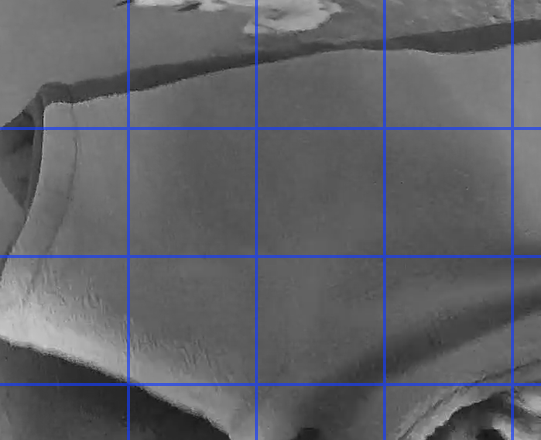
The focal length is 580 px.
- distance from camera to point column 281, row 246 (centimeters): 19.7
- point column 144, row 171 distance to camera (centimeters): 21.4
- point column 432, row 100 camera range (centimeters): 24.3
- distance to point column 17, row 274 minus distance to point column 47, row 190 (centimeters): -3.5
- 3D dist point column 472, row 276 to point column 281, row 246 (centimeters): 6.7
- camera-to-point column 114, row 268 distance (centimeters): 17.9
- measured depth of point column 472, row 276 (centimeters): 19.5
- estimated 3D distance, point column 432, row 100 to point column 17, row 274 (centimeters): 17.8
